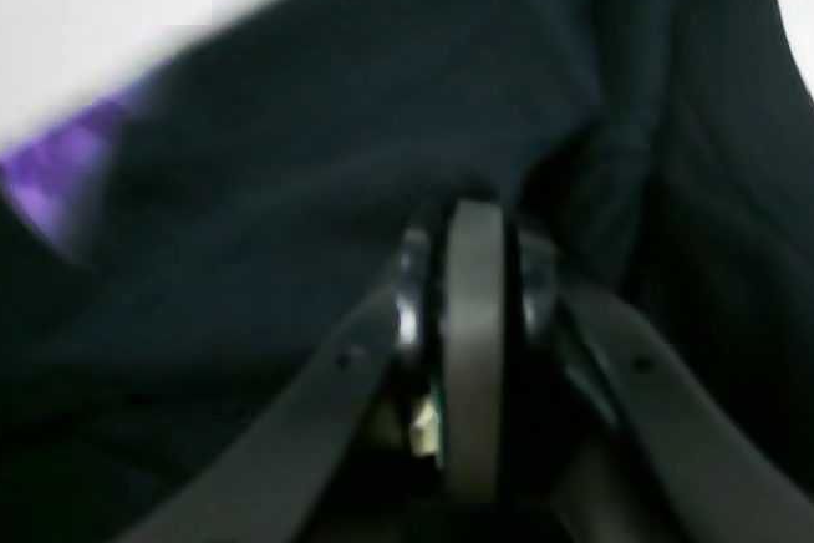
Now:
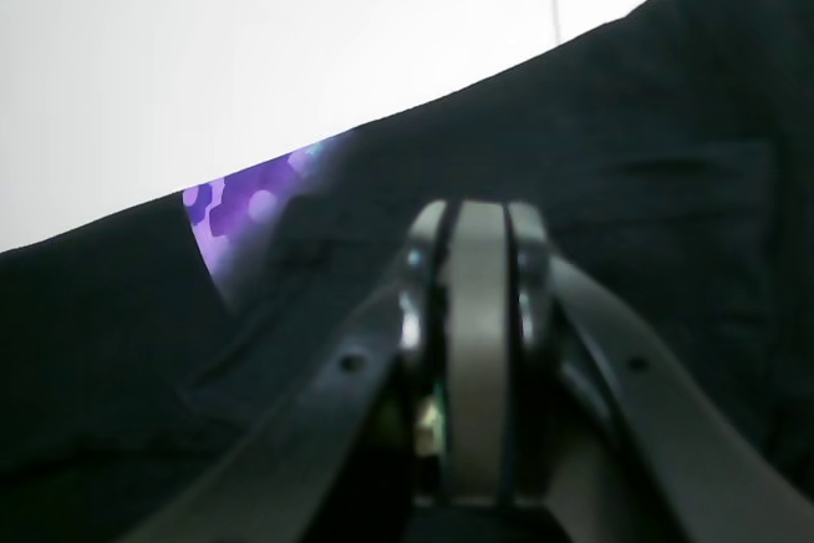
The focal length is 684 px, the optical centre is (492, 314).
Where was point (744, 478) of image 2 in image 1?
on the gripper
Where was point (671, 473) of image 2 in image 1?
on the gripper
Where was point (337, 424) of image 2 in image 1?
on the gripper
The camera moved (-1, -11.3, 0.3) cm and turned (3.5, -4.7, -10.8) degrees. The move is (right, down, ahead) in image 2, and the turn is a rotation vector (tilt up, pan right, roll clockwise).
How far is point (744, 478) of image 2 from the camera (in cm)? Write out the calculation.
Same point in image 1: it moves with the camera, so can't triangulate
Depth ≈ 6.7 cm
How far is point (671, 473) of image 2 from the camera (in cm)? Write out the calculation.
Same point in image 1: it moves with the camera, so can't triangulate
Depth ≈ 6.8 cm
